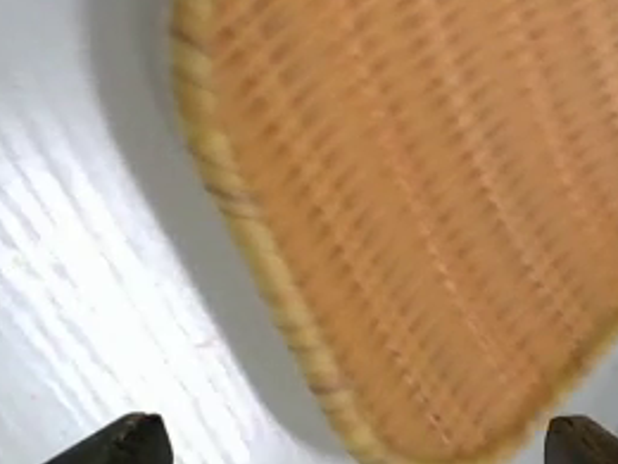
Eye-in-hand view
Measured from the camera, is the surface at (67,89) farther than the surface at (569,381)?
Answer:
no
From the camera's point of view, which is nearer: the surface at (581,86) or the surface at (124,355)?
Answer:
surface at (124,355)
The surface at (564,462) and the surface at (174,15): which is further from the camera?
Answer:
surface at (174,15)
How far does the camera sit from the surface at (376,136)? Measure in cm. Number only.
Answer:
25.6
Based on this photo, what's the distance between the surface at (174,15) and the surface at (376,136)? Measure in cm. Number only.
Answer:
6.8
